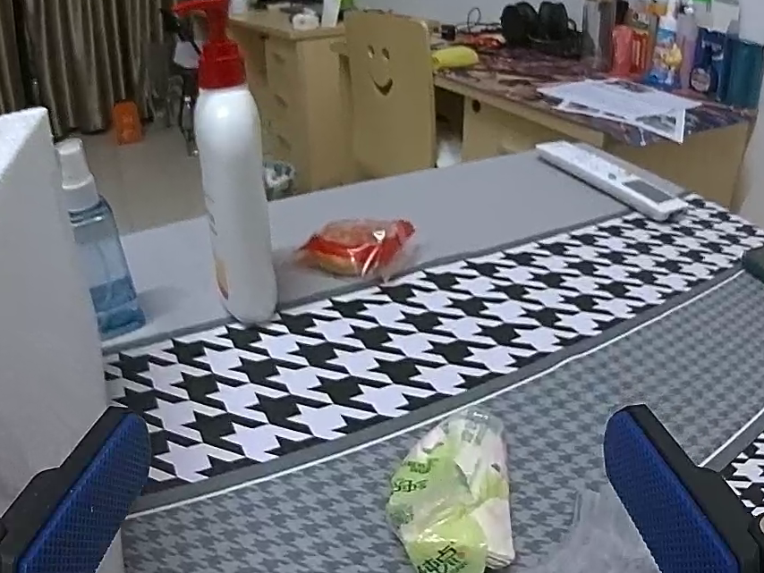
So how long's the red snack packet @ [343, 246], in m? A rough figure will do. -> 0.07
